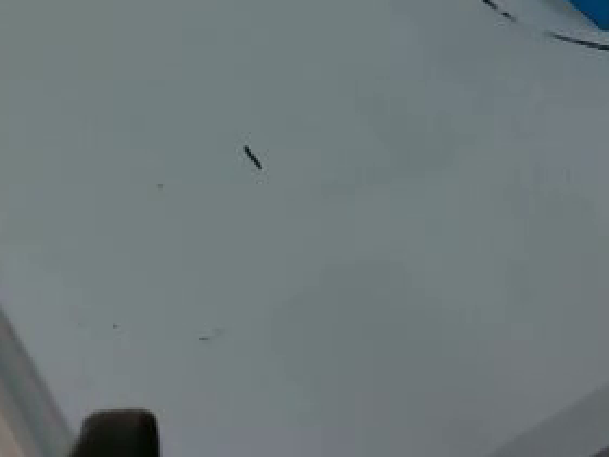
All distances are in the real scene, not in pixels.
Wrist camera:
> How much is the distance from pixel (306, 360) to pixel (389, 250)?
52 mm
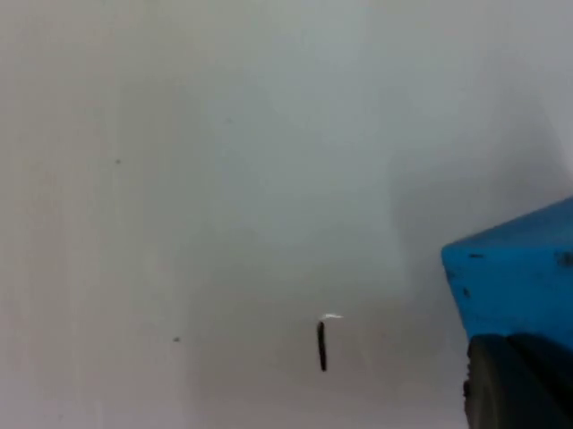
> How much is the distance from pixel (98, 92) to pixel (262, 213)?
50 mm
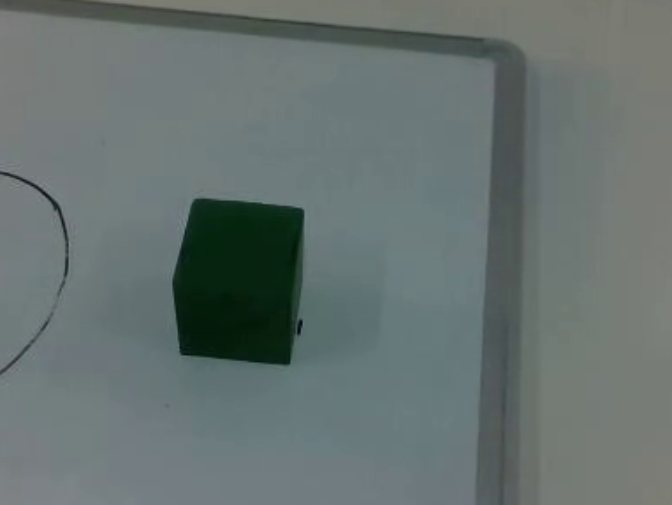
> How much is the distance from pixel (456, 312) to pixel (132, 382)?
149 mm
